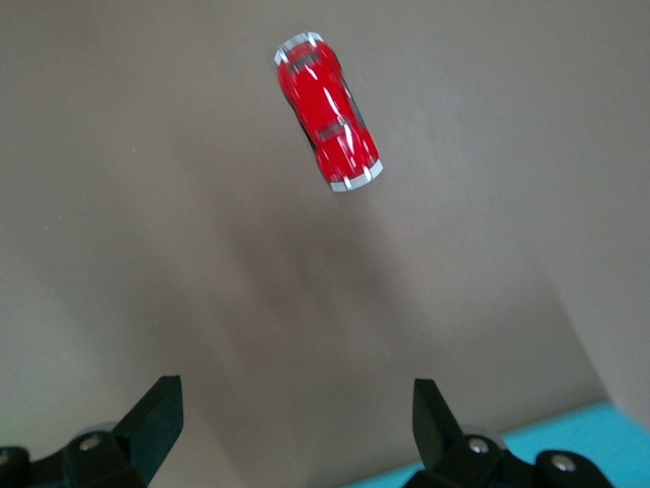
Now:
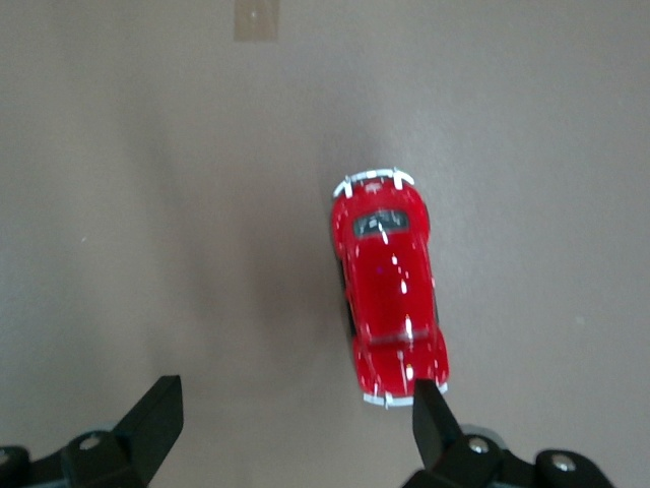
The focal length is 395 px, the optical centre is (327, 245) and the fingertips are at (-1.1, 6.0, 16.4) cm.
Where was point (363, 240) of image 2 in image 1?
[297, 78]
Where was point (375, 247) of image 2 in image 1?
[305, 79]
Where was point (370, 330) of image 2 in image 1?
[318, 133]
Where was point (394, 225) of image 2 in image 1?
[314, 62]
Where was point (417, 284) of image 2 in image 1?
[337, 93]
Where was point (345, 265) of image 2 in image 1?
[294, 104]
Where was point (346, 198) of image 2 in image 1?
[284, 63]
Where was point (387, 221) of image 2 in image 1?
[308, 61]
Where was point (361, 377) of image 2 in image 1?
[327, 177]
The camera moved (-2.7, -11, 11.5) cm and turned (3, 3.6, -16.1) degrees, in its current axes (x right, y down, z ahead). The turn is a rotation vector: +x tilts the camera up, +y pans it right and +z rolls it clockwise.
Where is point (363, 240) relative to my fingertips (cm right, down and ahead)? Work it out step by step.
Same point in image 1: (297, 78)
Lens distortion: small
Without the rotation = (297, 78) rotated by (-3, -3.6, 16.1) degrees = (317, 96)
Parallax in y = 96 − 240 = -144 px
Pixels from centre = 96 − 245 = -149 px
Depth = (focal length × move down − pixels from centre × move ahead) ÷ parallax = (395 × (-11) − (-149) × 11.5) ÷ (-144) = (-4345 − (-1713.5)) ÷ (-144) = -2631.5 ÷ (-144) = 18.3 cm
Right of the camera = (x − centre x) × depth ÷ focal length = (363 − 327) × 18.3 ÷ 395 = 1.7 cm
Down from the camera = (y − centre y) × depth ÷ focal length = (240 − 245) × 18.3 ÷ 395 = -0.2 cm
Offset = (right, down, depth) − fingertips = (1.7, -0.2, 18.3) − (-1.1, 6.0, 16.4) = (2.8, -6.2, 1.9) cm
Would closing now pinch that exact spot? no
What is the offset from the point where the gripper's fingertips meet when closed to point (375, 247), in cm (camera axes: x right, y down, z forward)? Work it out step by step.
Same point in image 1: (305, 79)
Lens distortion: small
Without the rotation = (305, 79) rotated by (-3, -3.6, 16.1) degrees = (324, 99)
Parallax in y = 99 − 247 = -148 px
Pixels from centre = 99 − 245 = -146 px
Depth = (focal length × move down − pixels from centre × move ahead) ÷ parallax = (395 × (-11) − (-146) × 11.5) ÷ (-148) = (-4345 − (-1679)) ÷ (-148) = -2666 ÷ (-148) = 18.0 cm
Right of the camera = (x − centre x) × depth ÷ focal length = (375 − 327) × 18.0 ÷ 395 = 2.2 cm
Down from the camera = (y − centre y) × depth ÷ focal length = (247 − 245) × 18.0 ÷ 395 = 0.1 cm
Offset = (right, down, depth) − fingertips = (2.2, 0.1, 18.0) − (-1.1, 6.0, 16.4) = (3.3, -5.9, 1.6) cm
Would closing now pinch that exact spot? no
